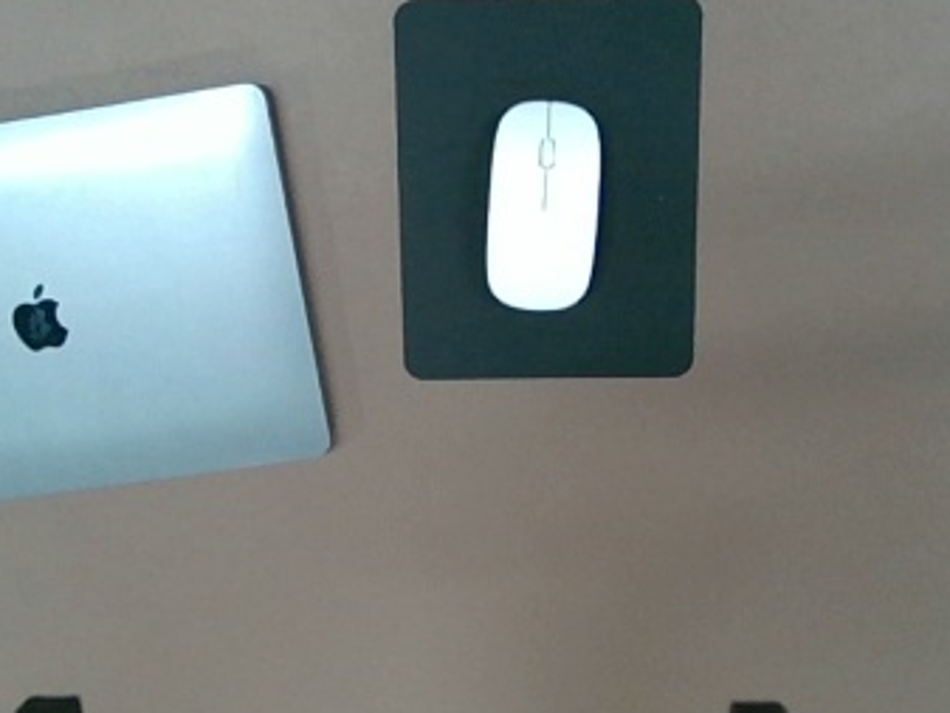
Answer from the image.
With the gripper opened to 2.8 cm, will the white mouse fit between the fingers? (Y/N)
N.
Figure out the length of the white mouse.
11 cm, roughly.
Depth to the white mouse, please.
58 cm.
Camera distance of the silver laptop?
Approximately 61 cm.
